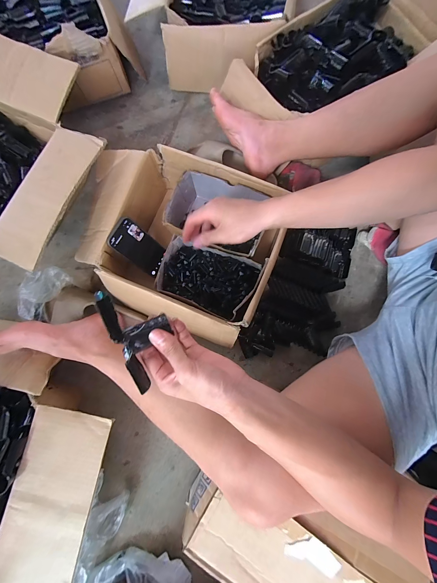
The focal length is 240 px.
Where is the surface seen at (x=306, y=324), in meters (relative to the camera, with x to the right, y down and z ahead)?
(0.193, 0.072, 0.530)

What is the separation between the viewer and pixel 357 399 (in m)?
0.380

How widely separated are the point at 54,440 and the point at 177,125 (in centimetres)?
78.1

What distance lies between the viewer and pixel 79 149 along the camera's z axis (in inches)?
19.48

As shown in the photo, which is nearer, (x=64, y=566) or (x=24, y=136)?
(x=64, y=566)

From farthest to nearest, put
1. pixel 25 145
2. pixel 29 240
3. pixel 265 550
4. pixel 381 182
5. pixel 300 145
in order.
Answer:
pixel 25 145, pixel 300 145, pixel 29 240, pixel 265 550, pixel 381 182

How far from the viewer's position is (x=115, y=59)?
627 mm

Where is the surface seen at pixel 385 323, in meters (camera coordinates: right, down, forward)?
(0.312, 0.060, 0.452)

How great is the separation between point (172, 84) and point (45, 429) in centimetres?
89.3

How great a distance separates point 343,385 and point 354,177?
0.322 meters

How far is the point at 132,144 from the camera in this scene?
26.75 inches

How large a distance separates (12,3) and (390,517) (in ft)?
4.246

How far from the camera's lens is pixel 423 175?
0.292 m

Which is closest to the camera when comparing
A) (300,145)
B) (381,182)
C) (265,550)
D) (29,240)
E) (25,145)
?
(381,182)

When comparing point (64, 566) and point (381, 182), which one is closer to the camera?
point (381, 182)

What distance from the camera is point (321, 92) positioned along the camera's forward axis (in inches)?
21.31

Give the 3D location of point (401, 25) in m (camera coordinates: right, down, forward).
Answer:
(0.416, -0.603, 0.549)

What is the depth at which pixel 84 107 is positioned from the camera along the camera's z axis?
687 millimetres

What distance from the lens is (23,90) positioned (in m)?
0.545

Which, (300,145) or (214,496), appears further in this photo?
(300,145)

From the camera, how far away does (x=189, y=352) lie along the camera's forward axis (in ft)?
1.079

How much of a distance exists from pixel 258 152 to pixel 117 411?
2.190ft

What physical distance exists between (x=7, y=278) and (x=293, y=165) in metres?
0.786
